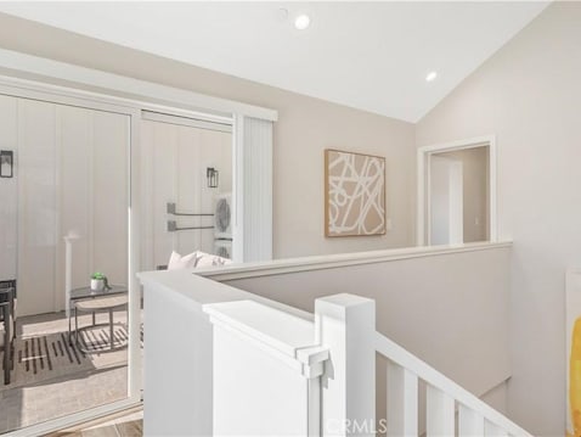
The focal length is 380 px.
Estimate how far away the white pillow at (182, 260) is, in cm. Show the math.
Edges: (169, 260), (196, 261)
Real size ≈ 21.7 cm
Apparent size = √((196 − 169)² + (261 − 260)²) = 27 px
Distance from the camera = focal length × real size ÷ apparent size = 380 × 21.7 ÷ 27 = 305.4 cm
